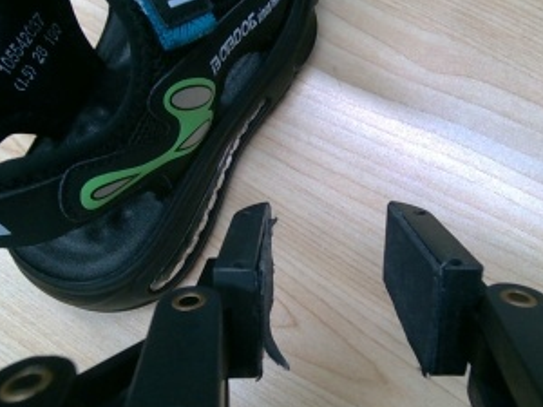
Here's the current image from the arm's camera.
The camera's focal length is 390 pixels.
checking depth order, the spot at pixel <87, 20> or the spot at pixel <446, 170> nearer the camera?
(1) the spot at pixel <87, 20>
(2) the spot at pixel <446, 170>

2

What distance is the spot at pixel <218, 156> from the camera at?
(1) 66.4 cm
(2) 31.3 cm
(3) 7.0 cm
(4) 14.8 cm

4

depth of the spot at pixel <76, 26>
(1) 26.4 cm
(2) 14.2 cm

2

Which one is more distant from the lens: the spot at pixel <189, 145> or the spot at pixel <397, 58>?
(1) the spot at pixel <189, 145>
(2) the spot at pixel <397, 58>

2

